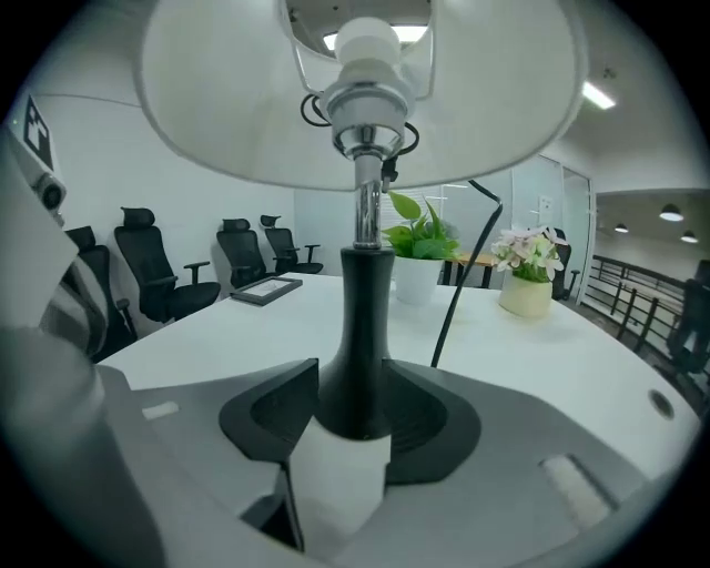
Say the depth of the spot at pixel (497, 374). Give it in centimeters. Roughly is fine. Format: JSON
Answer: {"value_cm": 15}
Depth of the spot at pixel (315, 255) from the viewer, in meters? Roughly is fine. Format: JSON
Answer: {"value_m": 2.54}
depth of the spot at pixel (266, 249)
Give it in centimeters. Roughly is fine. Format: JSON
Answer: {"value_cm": 217}
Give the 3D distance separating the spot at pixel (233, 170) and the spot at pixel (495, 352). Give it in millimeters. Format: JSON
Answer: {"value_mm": 359}
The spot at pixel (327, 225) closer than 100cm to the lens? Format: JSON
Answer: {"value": false}
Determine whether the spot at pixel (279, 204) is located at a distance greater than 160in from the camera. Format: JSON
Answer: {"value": false}
